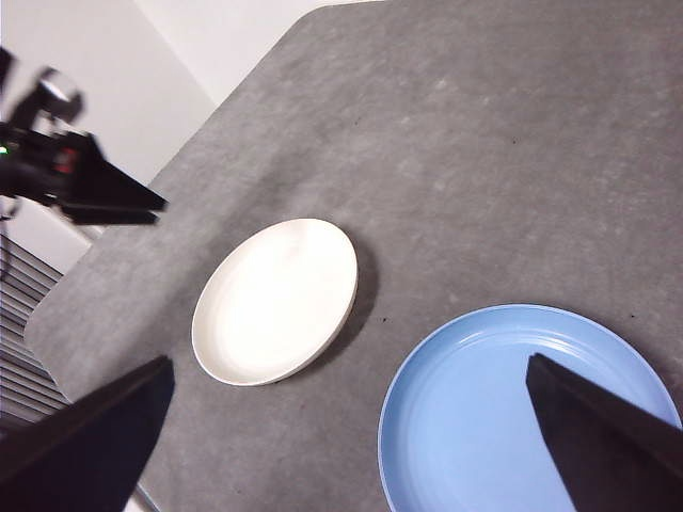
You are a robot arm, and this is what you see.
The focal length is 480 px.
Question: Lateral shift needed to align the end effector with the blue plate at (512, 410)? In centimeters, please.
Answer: Right: 12 centimeters.

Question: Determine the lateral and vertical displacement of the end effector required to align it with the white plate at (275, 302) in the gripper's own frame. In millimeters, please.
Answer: Left: 81 millimeters; down: 167 millimeters.

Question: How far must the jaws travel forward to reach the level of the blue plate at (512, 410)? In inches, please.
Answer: About 7 inches.

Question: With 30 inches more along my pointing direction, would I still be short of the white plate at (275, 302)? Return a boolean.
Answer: False

